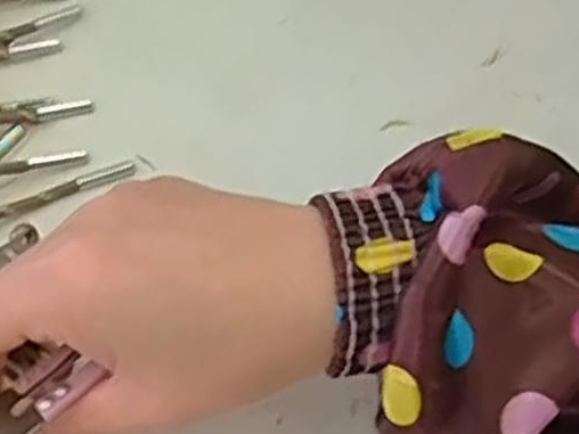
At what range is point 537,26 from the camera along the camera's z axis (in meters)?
0.48

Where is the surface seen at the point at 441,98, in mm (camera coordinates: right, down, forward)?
(83, -65, 487)

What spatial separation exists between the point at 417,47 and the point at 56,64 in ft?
0.64

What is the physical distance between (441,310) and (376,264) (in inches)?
0.95

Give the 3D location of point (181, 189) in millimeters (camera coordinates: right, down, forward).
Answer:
(-33, -9, 283)

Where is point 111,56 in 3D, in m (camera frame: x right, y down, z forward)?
(-0.085, -0.077, 0.435)

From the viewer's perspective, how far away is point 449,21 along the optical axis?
1.637 feet

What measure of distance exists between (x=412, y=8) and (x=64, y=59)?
0.20m

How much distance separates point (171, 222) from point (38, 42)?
20.7 centimetres

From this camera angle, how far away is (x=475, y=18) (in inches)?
19.47

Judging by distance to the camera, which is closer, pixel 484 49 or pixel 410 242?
pixel 410 242

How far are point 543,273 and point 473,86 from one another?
9.68 inches

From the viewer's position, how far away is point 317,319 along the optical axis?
25.0 centimetres

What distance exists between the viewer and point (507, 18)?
489mm

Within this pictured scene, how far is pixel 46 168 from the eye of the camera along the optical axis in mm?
387

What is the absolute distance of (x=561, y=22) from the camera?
470 millimetres

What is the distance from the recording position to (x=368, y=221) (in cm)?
26.1

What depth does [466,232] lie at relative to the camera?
0.774ft
